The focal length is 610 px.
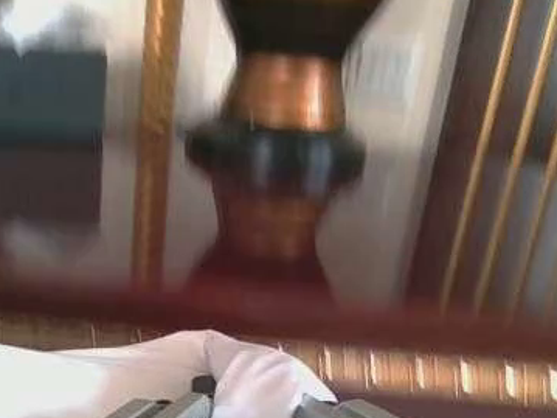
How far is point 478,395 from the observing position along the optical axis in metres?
0.293

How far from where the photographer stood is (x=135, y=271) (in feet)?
0.982

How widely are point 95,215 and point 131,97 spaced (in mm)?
453

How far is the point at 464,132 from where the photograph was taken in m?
0.820

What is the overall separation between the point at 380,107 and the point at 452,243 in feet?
1.393

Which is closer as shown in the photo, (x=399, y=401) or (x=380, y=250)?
(x=399, y=401)

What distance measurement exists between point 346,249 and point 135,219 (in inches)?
5.15

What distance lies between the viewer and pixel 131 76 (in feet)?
2.588

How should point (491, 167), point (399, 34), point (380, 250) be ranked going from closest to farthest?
point (380, 250)
point (491, 167)
point (399, 34)

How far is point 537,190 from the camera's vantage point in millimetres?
590

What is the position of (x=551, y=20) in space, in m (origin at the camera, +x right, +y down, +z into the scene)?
(0.329, -0.227, 0.792)

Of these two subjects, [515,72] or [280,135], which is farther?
[515,72]

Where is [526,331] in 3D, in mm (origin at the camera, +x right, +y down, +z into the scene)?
(117, 59, 299)

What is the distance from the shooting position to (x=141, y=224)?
367 mm

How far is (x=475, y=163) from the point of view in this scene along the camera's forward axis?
2.197ft

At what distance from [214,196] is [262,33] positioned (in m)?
0.157

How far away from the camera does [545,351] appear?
0.298m

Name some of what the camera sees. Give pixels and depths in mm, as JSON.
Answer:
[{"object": "bedside lamp", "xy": [294, 58], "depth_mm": 526}]
